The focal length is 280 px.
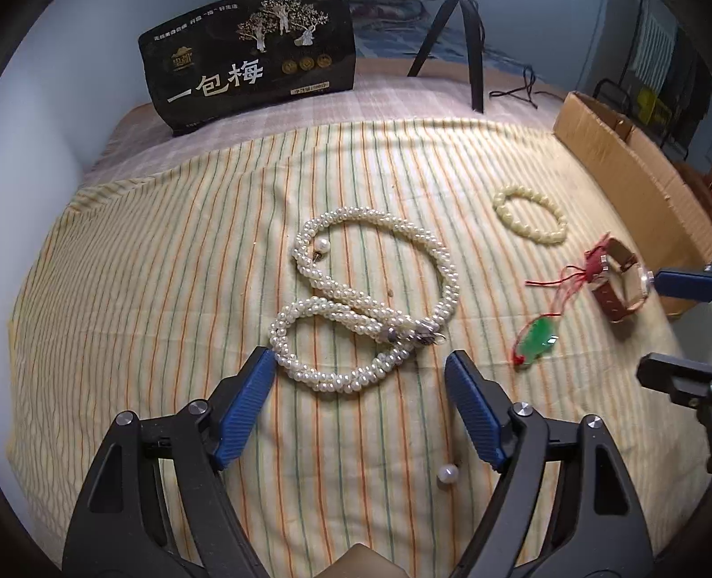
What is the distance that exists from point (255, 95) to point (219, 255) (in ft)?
0.712

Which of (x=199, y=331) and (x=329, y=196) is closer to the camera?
(x=199, y=331)

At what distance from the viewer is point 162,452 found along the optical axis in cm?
5.6

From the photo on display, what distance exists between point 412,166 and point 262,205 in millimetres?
110

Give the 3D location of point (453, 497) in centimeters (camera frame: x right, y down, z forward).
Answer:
(4.2, 9.2, 9.0)

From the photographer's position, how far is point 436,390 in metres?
0.114

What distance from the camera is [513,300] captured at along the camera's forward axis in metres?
0.133

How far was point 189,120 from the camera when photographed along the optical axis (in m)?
0.231

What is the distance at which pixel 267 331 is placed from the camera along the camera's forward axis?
0.127 metres

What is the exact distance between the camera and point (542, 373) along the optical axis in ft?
0.370

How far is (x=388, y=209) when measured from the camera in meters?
0.165

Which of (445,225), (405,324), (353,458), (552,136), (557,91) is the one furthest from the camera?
(557,91)

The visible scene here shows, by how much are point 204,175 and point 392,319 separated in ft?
0.604

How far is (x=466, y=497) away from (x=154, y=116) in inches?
21.63

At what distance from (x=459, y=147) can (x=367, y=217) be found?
0.380 ft

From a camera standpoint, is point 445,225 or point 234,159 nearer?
point 445,225

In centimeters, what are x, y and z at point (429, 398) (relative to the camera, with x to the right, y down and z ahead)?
(3.2, 4.8, 11.2)

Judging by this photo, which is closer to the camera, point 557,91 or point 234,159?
point 234,159

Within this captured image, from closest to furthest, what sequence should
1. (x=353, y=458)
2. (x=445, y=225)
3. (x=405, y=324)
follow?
(x=353, y=458)
(x=405, y=324)
(x=445, y=225)

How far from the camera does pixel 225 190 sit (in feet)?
0.574

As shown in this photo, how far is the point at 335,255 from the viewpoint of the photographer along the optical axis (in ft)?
0.489

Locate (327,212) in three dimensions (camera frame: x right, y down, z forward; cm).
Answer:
(-1.7, -4.7, 16.4)
